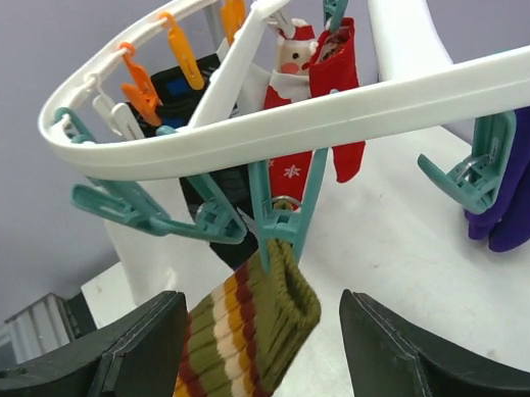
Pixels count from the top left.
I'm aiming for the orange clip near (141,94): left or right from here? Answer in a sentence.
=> I'm going with left.
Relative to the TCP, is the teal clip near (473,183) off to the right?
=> yes
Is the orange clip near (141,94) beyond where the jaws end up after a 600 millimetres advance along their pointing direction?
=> no
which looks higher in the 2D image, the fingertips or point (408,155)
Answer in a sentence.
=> In the 2D image, point (408,155) appears higher than the fingertips.
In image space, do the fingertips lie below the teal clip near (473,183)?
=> Yes.
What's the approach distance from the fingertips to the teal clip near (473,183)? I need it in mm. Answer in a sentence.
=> The teal clip near (473,183) is 50 millimetres ahead.
